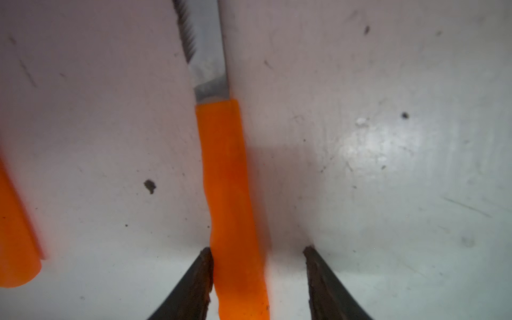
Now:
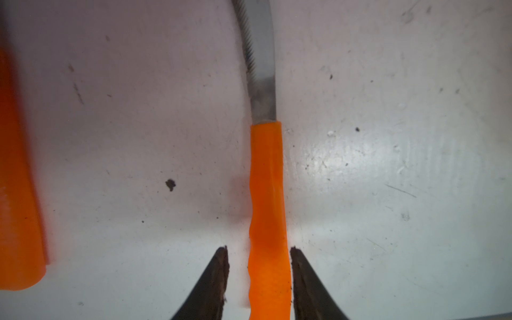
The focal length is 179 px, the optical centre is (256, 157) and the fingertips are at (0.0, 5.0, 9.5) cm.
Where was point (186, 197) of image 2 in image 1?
[170, 201]
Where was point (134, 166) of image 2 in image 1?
[107, 163]
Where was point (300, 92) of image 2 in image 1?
[315, 59]
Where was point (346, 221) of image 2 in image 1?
[377, 240]
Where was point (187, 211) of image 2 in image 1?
[172, 217]
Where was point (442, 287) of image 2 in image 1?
out of view
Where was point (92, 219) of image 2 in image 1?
[75, 220]
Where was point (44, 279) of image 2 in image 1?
[41, 274]
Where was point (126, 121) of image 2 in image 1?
[88, 108]
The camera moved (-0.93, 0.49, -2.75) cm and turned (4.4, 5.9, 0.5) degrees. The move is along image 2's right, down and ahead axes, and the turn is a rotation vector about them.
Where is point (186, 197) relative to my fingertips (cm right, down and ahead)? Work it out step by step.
Same point in image 1: (170, 201)
Lens distortion: small
Without the rotation = (170, 201) rotated by (-4.4, -5.9, -0.5) degrees = (144, 220)
Shift in x = 144 − 186 = -42 px
Pixels from centre = 144 − 256 = -112 px
Depth = (focal length × move right − pixels from centre × move ahead) ÷ shift = (179 × (-0.93) − (-112) × (-2.75)) ÷ (-42) = (-166.47 − 308) ÷ (-42) = -474.47 ÷ (-42) = 11.3 cm
Right of the camera ≈ -4.4 cm
Down from the camera ≈ 2.3 cm
Offset = (right, down, depth) − fingertips = (-4.4, 2.3, 11.3) − (0.0, 5.0, 9.5) = (-4.4, -2.7, 1.8) cm
Between the fingers? no
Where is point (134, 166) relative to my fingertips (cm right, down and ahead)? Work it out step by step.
Same point in image 1: (107, 163)
Lens distortion: small
Without the rotation = (107, 163) rotated by (-4.4, -5.9, -0.5) degrees = (72, 180)
Shift in x = 72 − 134 = -62 px
Pixels from centre = 72 − 256 = -184 px
Depth = (focal length × move right − pixels from centre × move ahead) ÷ shift = (179 × (-0.93) − (-184) × (-2.75)) ÷ (-62) = (-166.47 − 506) ÷ (-62) = -672.47 ÷ (-62) = 10.8 cm
Right of the camera = (x − centre x) × depth ÷ focal length = (134 − 256) × 10.8 ÷ 179 = -7.4 cm
Down from the camera = (y − centre y) × depth ÷ focal length = (166 − 157) × 10.8 ÷ 179 = 0.5 cm
Offset = (right, down, depth) − fingertips = (-7.4, 0.5, 10.8) − (0.0, 5.0, 9.5) = (-7.4, -4.5, 1.3) cm
Between the fingers? no
